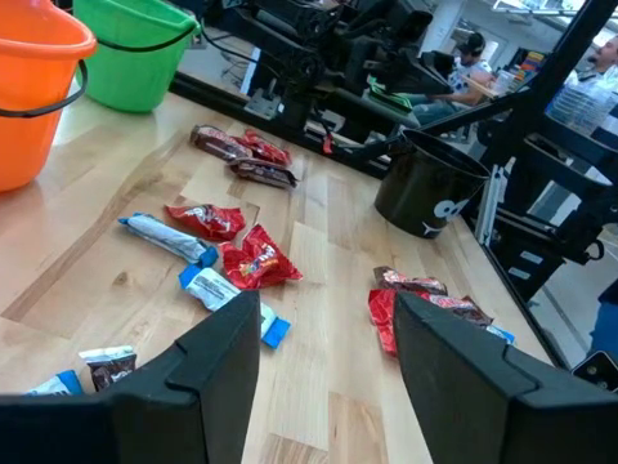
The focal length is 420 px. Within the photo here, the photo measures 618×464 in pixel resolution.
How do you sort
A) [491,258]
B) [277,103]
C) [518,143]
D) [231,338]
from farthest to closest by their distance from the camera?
[277,103] → [518,143] → [491,258] → [231,338]

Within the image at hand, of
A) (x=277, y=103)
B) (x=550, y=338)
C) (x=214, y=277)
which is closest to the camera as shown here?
(x=214, y=277)

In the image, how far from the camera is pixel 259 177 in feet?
1.781

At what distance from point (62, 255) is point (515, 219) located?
0.806 m

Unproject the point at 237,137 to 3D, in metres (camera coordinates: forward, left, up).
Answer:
(0.658, 0.114, 0.150)

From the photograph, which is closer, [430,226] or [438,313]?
[438,313]

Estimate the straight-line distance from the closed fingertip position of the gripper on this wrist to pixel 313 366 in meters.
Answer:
0.225

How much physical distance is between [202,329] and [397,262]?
461 millimetres

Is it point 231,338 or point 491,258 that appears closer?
point 231,338

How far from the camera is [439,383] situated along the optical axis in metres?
0.082

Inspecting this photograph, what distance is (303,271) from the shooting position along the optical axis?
0.420 m

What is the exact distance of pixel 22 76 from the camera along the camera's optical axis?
0.258 meters

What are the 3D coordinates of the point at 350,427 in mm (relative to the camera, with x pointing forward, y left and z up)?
(286, -29, -134)

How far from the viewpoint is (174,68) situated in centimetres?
56.7

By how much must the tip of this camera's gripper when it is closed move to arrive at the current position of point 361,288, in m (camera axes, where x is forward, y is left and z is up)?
(0.329, -0.049, -0.038)

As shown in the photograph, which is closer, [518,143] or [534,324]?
[534,324]

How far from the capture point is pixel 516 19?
3.996 m

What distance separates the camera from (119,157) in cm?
45.4

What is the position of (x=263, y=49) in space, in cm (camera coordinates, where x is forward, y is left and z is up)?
(70.3, 7.8, 30.7)

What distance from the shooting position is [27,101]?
275 millimetres

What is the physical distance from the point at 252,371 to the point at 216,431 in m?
0.027

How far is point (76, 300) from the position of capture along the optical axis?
0.276 meters

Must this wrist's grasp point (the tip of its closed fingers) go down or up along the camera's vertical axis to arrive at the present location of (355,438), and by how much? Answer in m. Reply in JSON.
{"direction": "down", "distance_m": 0.119}

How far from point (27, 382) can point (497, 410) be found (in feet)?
0.806

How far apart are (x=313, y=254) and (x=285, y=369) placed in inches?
6.70

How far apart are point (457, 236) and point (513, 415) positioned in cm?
66.7

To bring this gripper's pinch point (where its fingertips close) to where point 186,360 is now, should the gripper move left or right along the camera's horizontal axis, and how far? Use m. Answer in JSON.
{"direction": "left", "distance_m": 0.025}
